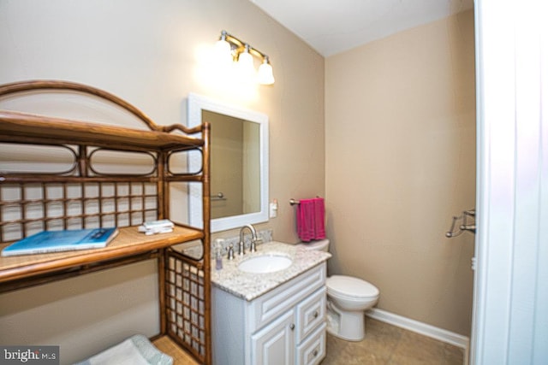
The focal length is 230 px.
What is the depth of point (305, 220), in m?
2.133
